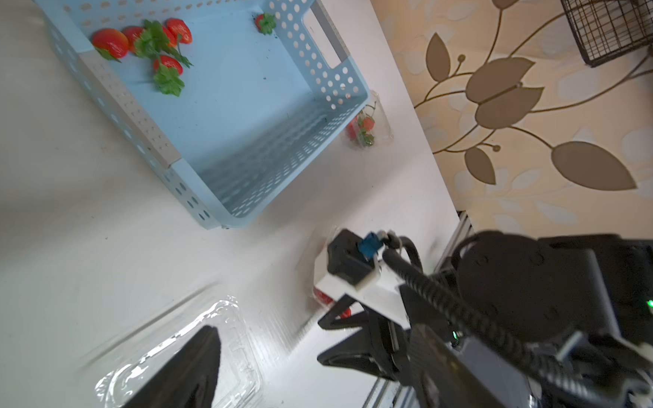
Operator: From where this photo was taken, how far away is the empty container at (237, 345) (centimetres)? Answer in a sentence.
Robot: The empty container at (237, 345) has a depth from the camera of 24.9 centimetres.
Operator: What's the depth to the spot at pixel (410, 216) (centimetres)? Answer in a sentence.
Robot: Looking through the camera, the spot at pixel (410, 216) is about 52.7 centimetres away.
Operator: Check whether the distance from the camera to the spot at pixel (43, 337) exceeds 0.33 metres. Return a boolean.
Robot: false
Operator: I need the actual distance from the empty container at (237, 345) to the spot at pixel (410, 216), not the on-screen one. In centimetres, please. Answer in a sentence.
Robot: A string stretched from the empty container at (237, 345) to the spot at pixel (410, 216) would measure 39.7 centimetres.
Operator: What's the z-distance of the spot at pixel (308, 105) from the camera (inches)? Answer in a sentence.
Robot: From the lens, the spot at pixel (308, 105) is about 15.3 inches away.
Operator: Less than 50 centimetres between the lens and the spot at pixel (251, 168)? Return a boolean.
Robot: true
